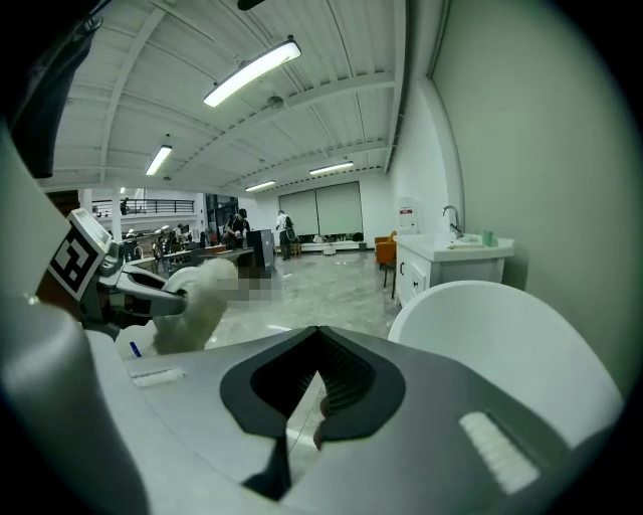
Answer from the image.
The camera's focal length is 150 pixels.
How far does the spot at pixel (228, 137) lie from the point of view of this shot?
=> 186.3 centimeters.
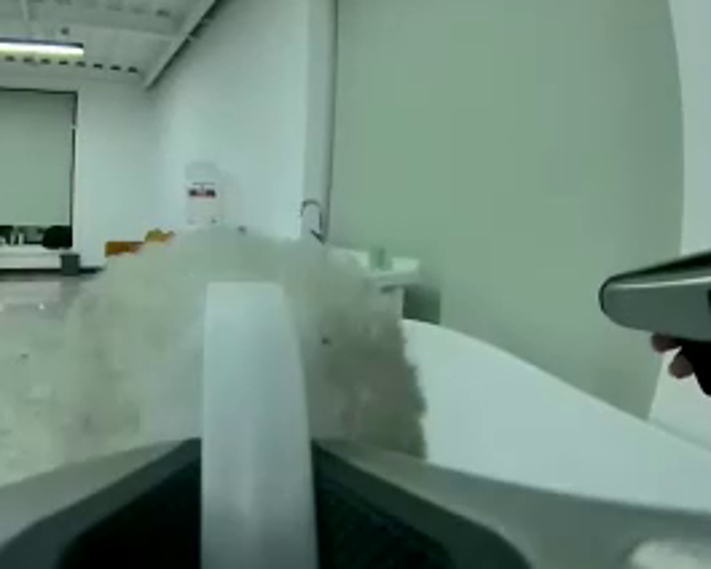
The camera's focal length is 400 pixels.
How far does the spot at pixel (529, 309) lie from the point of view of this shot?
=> 129.7 centimeters.
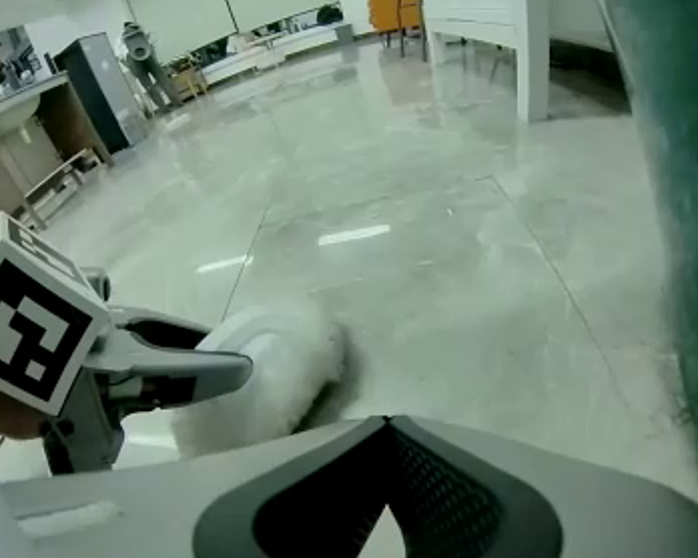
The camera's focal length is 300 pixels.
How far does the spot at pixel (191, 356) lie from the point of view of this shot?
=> 20.4 centimeters.
